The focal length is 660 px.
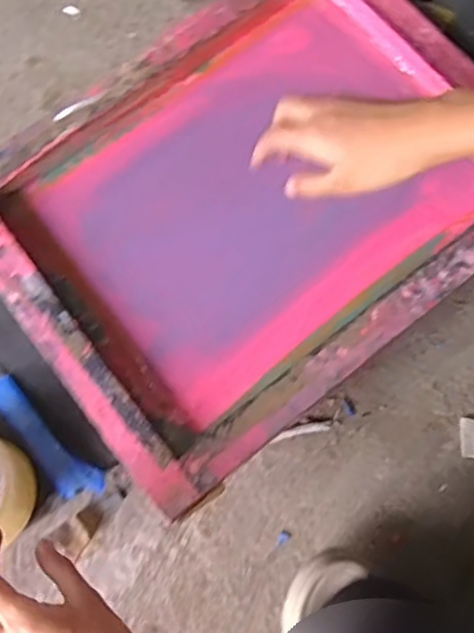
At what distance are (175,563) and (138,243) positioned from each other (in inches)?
11.36

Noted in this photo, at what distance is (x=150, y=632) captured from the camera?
56.7 cm

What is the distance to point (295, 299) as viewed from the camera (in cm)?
61.4

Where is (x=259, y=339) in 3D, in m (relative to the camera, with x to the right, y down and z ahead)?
(0.021, 0.021, 0.600)

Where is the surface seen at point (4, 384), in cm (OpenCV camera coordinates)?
(-20.1, 6.0, 56.9)

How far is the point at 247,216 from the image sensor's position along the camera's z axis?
61.9 cm

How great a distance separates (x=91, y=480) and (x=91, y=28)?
1.641 ft

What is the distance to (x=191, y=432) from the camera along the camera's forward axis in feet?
1.81

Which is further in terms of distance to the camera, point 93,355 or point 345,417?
point 345,417

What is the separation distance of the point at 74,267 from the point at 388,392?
0.32m

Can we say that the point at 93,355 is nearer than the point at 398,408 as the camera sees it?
Yes

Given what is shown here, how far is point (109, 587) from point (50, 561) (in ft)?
0.59

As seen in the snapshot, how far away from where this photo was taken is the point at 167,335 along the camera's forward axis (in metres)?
0.58

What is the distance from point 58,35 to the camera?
2.437ft

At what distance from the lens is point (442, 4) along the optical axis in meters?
0.67

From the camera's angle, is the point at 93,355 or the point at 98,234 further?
the point at 98,234

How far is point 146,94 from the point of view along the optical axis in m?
0.63

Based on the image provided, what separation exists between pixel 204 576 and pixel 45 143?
420 millimetres

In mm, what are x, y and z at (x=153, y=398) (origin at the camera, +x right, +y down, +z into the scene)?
(-71, 70, 558)

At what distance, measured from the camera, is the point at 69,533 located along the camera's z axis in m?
0.58

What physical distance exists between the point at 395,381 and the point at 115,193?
31.6 cm
